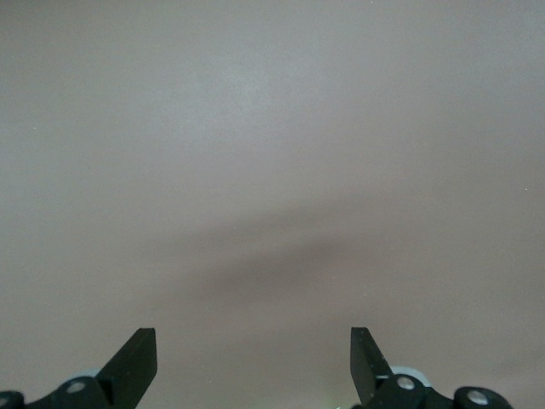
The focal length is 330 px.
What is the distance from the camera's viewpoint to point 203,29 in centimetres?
51.0

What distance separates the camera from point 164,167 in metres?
0.547

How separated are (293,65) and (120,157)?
1.046 ft

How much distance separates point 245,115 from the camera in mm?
539

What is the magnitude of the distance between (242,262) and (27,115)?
419 millimetres

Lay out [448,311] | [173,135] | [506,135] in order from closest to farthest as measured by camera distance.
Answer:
[173,135]
[506,135]
[448,311]

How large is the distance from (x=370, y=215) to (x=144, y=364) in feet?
1.654

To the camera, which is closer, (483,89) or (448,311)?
(483,89)

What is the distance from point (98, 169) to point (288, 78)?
345 mm

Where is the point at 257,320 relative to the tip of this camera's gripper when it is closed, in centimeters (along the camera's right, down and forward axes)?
(-2.2, 14.6, 44.6)

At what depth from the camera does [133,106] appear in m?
0.526

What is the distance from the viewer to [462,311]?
2.077 feet

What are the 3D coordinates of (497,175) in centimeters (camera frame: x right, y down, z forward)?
(39.8, -5.9, 58.6)

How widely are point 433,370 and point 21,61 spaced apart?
0.907 m

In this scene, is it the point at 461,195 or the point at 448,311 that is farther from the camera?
the point at 448,311

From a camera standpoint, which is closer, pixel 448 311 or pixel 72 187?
pixel 72 187

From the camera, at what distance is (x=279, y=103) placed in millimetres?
539

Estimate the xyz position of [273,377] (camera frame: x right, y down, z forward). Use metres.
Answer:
(-0.003, 0.328, 0.635)

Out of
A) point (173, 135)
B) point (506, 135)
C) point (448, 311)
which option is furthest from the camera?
point (448, 311)

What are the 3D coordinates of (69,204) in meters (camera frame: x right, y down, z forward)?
(-0.345, -0.006, 0.549)

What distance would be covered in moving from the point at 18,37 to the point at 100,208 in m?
0.281

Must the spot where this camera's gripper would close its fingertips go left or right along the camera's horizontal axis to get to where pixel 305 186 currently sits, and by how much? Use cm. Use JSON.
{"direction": "right", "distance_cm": 6.2}

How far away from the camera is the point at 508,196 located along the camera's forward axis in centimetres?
59.4

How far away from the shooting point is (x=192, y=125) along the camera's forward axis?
53.7 cm

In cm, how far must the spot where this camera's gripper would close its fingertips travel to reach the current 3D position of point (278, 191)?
41.3

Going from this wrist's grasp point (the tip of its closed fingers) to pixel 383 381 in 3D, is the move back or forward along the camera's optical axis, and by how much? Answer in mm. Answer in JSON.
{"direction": "back", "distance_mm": 54}

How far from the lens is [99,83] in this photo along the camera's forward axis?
0.516 metres
